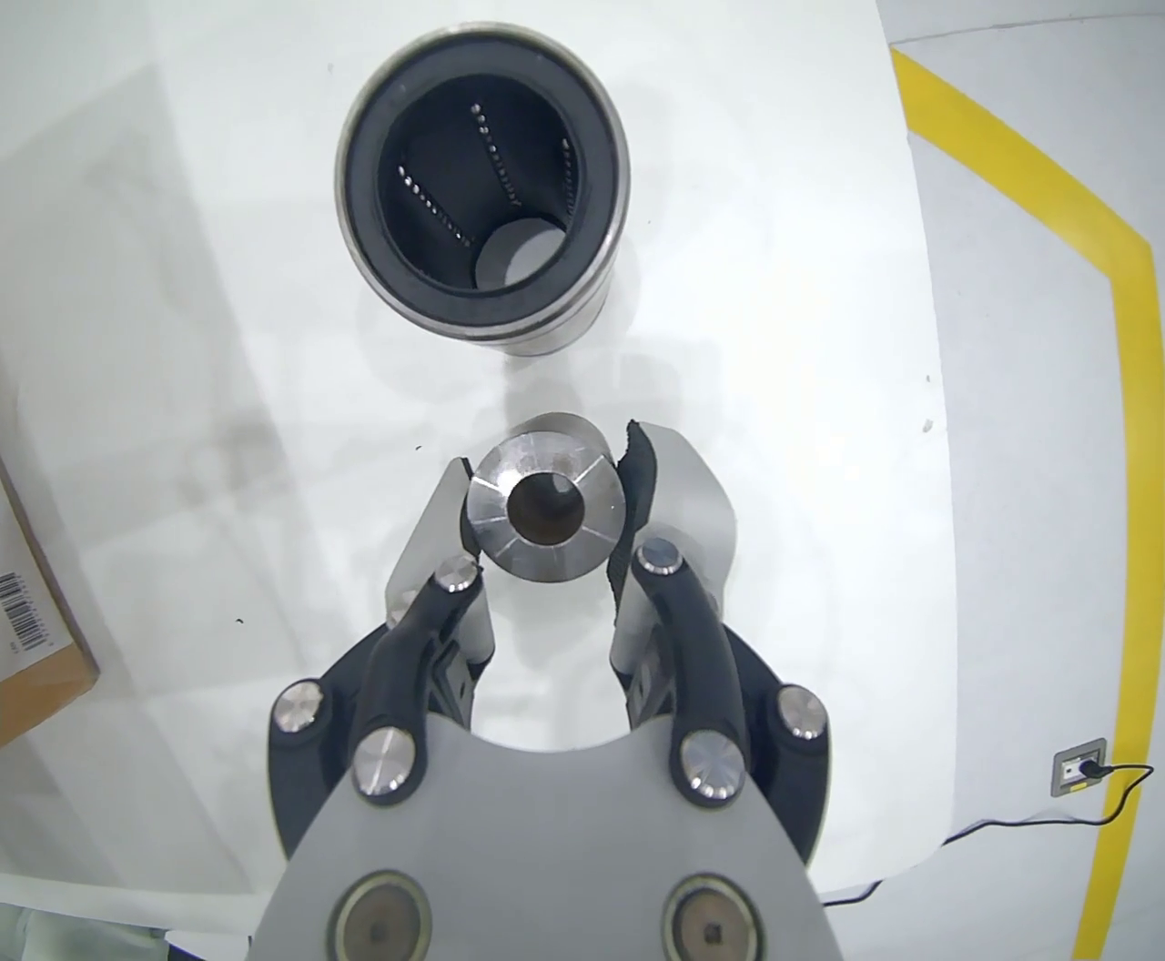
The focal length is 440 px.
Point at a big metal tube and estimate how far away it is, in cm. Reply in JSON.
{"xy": [482, 183], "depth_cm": 10.6}
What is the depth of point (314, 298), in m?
0.144
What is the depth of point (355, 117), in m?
0.071
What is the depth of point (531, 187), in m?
0.112
